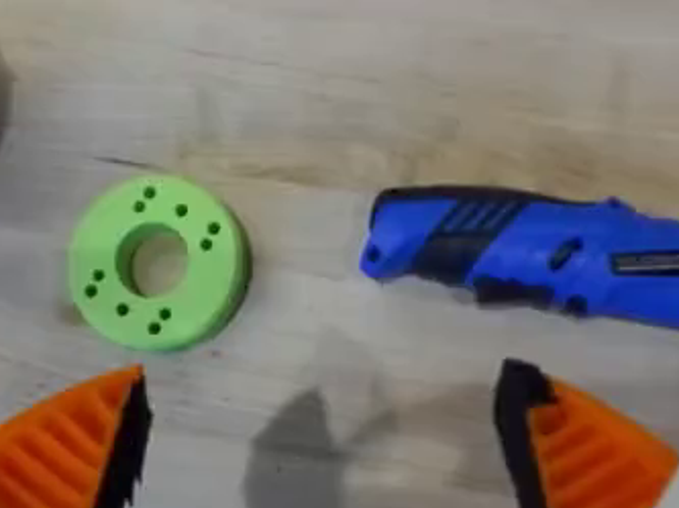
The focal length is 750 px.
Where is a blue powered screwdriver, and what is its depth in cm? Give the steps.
Location: (600, 268)
Edges: (612, 317), (626, 205)
Apparent size = sqrt((626 - 612)^2 + (317 - 205)^2) = 113 px
Actual size: about 4.9 cm
Depth = focal length * actual size / apparent size = 750 * 4.9 / 113 = 32.5 cm
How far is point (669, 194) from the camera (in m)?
0.359
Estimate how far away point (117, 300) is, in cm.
36.7
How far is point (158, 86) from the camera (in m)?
0.396
